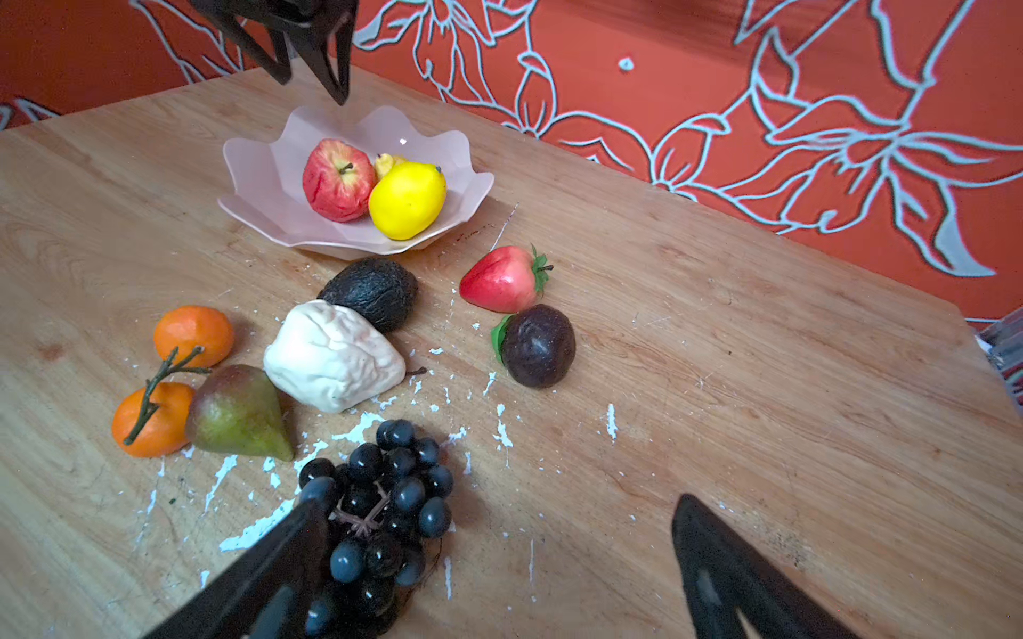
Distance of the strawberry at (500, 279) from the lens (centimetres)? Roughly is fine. 32 centimetres.
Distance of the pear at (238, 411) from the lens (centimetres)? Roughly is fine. 21 centimetres.
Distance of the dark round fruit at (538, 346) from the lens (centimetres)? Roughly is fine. 26 centimetres.
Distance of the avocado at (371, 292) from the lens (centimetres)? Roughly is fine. 28 centimetres.
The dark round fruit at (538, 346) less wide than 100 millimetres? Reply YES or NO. YES.
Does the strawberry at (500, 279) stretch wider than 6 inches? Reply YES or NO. NO.
